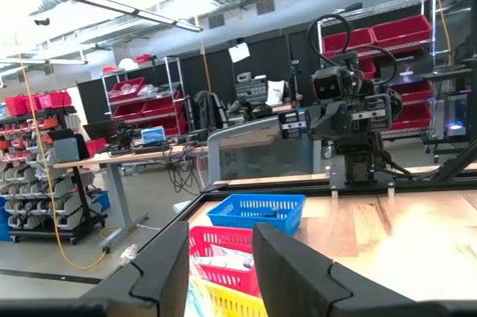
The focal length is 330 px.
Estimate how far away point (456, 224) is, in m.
0.503
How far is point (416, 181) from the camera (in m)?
0.660
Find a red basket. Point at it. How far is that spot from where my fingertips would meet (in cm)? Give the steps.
Where the fingertips would meet: at (223, 239), depth ≈ 11.0 cm
Red basket: at (407, 30), depth ≈ 356.7 cm
Forward = object depth - fingertip depth = 356.7 - 11.0 = 345.7 cm
Right of the fingertips ≈ 237.0 cm
Down from the fingertips ≈ -172.1 cm
Distance = √(forward² + right² + down²) = √(345.7² + 237.0² + (-172.1)²) = 453.1 cm
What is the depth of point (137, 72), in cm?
529.2
